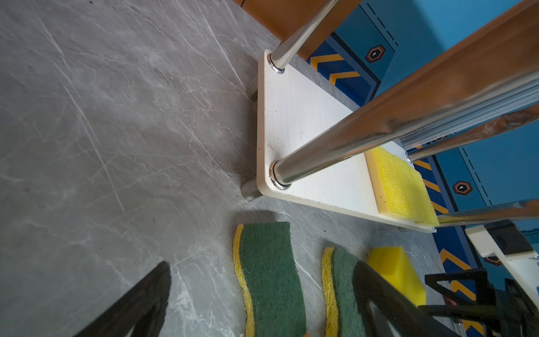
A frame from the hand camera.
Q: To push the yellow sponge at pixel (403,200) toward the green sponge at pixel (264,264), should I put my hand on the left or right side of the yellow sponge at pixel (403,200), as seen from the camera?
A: Right.
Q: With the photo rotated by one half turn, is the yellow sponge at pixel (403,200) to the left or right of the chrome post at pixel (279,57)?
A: Left.
